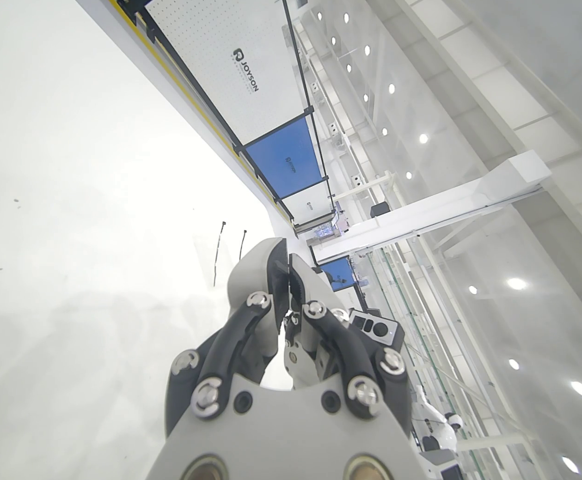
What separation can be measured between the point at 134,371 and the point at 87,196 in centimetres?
15.9

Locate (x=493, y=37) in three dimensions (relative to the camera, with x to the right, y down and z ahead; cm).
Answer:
(257.2, -258.2, 276.1)

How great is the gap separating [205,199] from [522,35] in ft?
13.72

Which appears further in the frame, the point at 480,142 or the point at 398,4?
the point at 398,4

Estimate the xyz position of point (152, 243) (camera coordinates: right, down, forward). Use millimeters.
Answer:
(-159, 4, 229)

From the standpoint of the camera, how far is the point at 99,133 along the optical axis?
0.674ft

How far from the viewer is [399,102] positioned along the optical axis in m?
3.93

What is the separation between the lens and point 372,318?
0.853 ft

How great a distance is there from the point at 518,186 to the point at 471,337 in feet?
9.92

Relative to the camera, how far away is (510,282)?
3.12 m

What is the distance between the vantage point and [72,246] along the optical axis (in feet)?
0.51

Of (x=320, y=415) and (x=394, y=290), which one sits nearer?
(x=320, y=415)

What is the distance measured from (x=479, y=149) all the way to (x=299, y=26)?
4.76m

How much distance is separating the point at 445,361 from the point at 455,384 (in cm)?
44.7

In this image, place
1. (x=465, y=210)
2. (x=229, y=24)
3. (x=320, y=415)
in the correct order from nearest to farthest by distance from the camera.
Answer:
1. (x=320, y=415)
2. (x=229, y=24)
3. (x=465, y=210)

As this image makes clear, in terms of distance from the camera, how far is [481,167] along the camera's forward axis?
9.622ft

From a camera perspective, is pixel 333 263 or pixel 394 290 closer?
pixel 333 263

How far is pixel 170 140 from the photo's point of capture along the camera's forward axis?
1.056ft

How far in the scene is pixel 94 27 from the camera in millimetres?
240

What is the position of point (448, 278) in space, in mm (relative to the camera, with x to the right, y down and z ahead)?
(3104, 770, 4213)

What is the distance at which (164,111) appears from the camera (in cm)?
33.3

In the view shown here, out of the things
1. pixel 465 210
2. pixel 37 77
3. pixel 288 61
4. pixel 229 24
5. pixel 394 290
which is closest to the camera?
pixel 37 77

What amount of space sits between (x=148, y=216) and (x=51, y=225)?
0.09m
